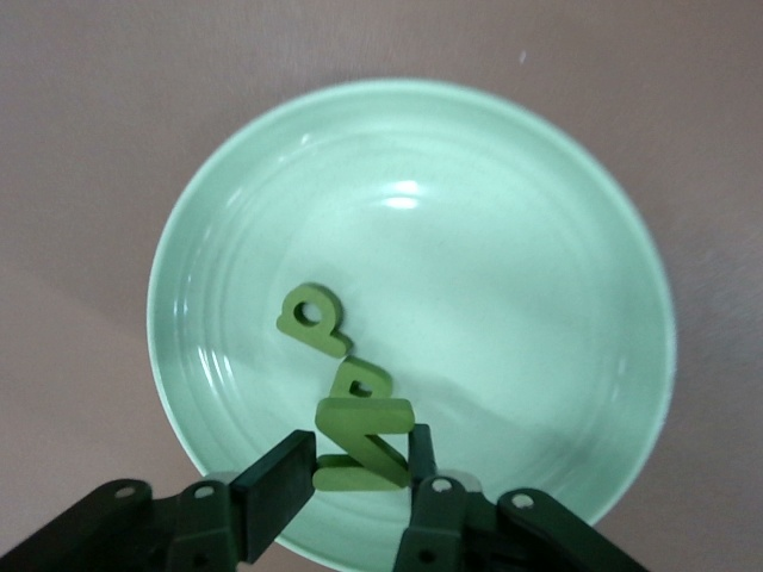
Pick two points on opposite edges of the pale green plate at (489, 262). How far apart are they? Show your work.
Physical size: about 18.9 cm
Edge pixels: (157, 257), (672, 322)
Size in pixels = sqrt((672 - 157)^2 + (322 - 257)^2) = 519 px
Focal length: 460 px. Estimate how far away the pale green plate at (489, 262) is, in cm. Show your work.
Depth = focal length * physical size / size in pixels = 460 * 18.9 / 519 = 16.8 cm
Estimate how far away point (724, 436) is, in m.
0.185
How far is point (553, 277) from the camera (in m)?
0.173
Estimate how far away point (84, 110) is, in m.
0.199
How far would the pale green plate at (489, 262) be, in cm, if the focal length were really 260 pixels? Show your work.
Depth = focal length * physical size / size in pixels = 260 * 18.9 / 519 = 9.5 cm
